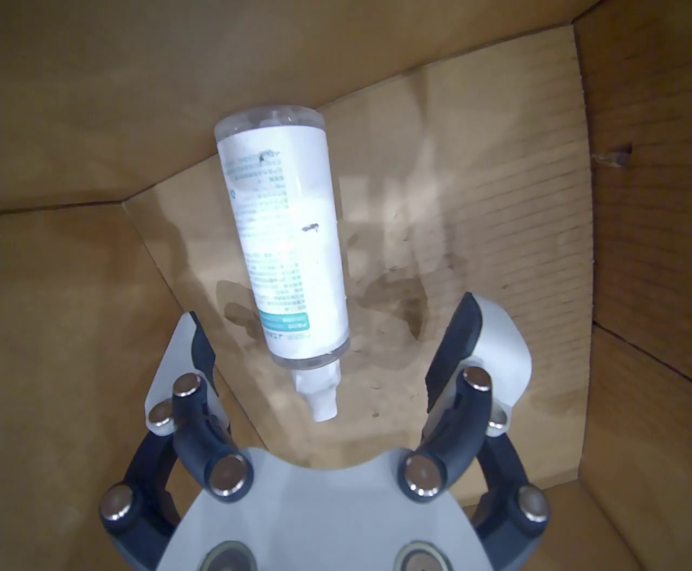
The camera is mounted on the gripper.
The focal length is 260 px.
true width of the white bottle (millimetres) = 40
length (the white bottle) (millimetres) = 140
